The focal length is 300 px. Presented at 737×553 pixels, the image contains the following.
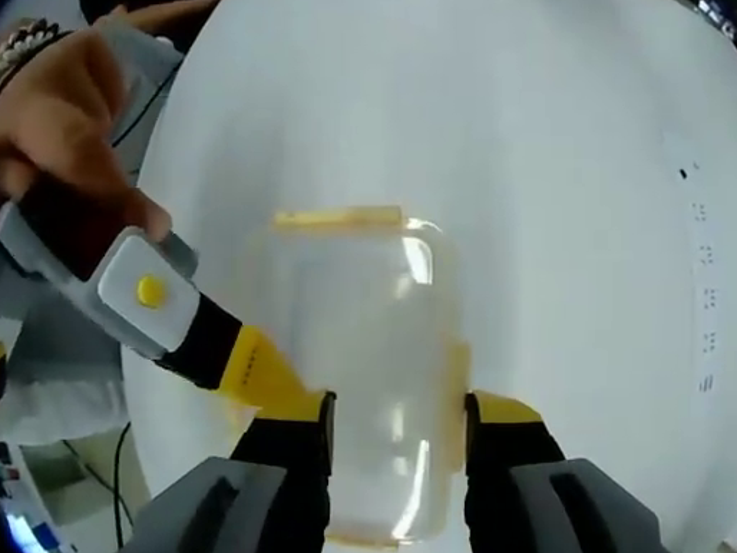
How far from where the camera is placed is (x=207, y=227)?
0.773 feet

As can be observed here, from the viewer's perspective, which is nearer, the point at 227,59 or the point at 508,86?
the point at 508,86

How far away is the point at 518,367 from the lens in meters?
0.181

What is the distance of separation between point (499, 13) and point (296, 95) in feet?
0.788

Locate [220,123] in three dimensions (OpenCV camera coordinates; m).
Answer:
(-0.151, -0.149, 0.249)

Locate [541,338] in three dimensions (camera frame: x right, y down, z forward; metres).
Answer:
(0.116, 0.044, 0.180)

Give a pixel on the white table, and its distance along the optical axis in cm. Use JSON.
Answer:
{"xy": [567, 128], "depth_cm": 18.9}

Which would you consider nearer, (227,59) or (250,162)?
(250,162)

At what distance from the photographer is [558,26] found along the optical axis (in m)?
0.199

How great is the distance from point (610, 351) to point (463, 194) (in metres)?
0.164

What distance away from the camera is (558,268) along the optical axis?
0.597 ft

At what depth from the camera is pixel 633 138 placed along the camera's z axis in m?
0.175

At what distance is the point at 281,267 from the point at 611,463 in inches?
12.40

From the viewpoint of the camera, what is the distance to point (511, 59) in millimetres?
204

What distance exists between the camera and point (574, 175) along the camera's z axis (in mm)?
185

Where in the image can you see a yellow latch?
[337, 217]

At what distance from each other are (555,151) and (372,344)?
203 mm

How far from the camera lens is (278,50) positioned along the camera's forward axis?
0.821 ft

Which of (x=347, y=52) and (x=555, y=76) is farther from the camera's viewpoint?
(x=347, y=52)
